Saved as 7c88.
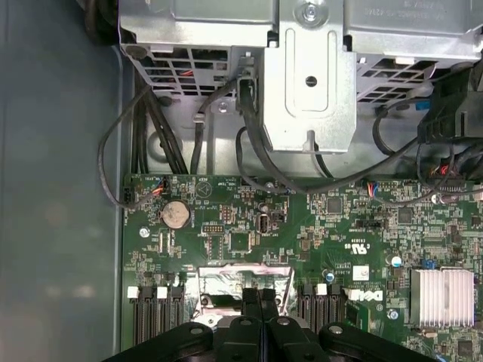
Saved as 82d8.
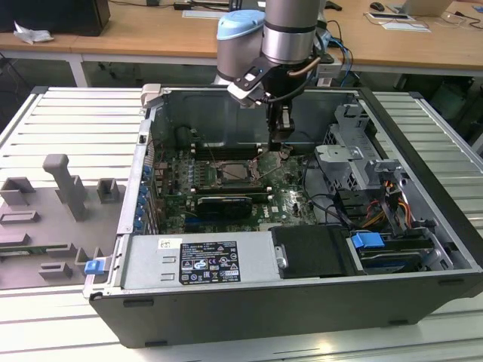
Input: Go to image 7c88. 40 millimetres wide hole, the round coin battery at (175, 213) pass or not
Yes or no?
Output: yes
